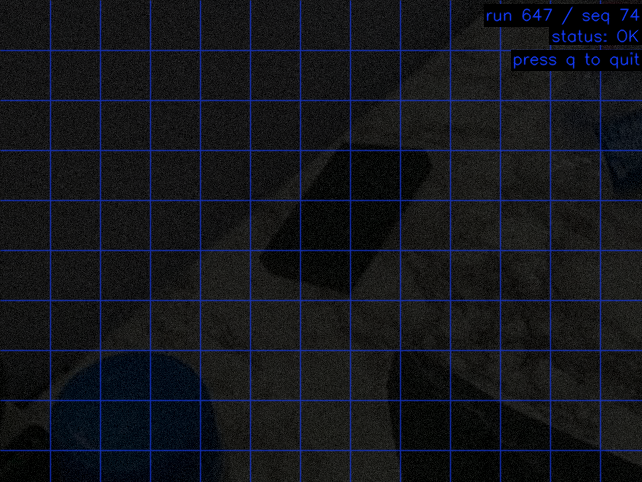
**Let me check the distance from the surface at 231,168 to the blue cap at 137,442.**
0.718 m.

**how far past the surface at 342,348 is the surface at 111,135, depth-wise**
0.109 m.

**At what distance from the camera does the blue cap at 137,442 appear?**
0.127 m.

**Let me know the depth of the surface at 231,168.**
0.833 m.

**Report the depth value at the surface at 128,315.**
0.830 m.

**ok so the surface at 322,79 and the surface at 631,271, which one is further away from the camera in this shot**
The surface at 322,79.

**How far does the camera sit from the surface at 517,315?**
0.583 m.

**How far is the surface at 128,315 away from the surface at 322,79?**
0.346 m.

